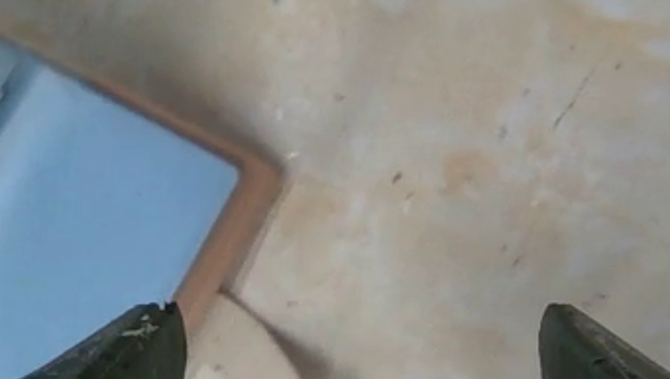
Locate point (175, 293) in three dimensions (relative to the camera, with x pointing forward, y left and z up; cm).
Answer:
(24.1, 4.4, -2.9)

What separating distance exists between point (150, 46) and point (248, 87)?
1.48 inches

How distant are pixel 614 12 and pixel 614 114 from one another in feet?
0.085

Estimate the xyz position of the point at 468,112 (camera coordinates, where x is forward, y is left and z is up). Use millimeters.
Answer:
(227, -36, 20)

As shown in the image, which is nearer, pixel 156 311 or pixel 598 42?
pixel 156 311

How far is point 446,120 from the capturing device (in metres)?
0.229

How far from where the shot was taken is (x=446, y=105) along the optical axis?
0.753ft

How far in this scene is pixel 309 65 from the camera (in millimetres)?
246

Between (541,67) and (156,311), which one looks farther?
(541,67)

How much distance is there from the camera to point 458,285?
228 millimetres

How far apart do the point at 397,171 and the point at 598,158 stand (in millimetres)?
54

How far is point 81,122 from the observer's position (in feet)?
0.724

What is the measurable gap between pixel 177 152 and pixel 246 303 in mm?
53

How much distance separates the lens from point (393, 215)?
23.5 cm

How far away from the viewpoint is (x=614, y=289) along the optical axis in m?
0.211

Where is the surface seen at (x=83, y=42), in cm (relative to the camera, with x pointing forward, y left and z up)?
(27.8, 8.0, 4.7)

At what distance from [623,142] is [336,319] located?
3.64 inches

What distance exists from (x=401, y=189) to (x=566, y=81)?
5.3cm

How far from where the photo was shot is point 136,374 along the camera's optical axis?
0.391 ft

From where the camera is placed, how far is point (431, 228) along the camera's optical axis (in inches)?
9.10
